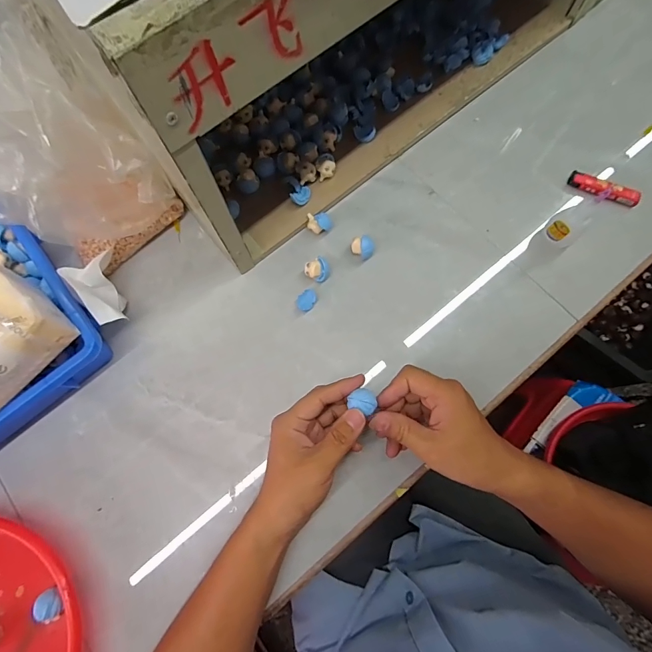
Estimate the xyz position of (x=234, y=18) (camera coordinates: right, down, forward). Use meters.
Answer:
(-0.053, -0.177, 0.212)

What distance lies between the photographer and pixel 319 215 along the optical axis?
44.7 centimetres

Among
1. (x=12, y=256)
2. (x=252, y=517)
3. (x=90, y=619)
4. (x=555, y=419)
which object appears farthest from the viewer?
(x=555, y=419)

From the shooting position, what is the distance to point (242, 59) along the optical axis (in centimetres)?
23.5

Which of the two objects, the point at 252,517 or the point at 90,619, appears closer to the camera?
the point at 252,517

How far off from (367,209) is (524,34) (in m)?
0.334

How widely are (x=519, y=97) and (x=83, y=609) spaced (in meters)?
0.757

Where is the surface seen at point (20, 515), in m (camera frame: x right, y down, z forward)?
(-0.322, 0.199, 0.386)

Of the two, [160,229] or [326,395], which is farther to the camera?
[160,229]

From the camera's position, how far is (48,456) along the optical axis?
0.403 metres

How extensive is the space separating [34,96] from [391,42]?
435 mm

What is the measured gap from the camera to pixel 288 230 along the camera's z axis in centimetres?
45.7

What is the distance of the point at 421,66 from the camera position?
495 mm

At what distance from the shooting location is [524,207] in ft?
1.492

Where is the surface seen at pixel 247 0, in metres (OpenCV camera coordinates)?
(-0.045, -0.184, 0.209)

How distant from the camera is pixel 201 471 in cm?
40.2

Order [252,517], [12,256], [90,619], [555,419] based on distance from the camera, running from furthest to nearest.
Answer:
[555,419] → [12,256] → [90,619] → [252,517]

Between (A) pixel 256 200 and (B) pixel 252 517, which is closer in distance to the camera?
(B) pixel 252 517

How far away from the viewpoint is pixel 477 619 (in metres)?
0.351

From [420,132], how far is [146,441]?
1.629ft

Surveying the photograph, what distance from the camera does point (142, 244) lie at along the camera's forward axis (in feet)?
1.495

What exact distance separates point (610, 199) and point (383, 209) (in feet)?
0.874

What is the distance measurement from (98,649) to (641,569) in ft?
1.616
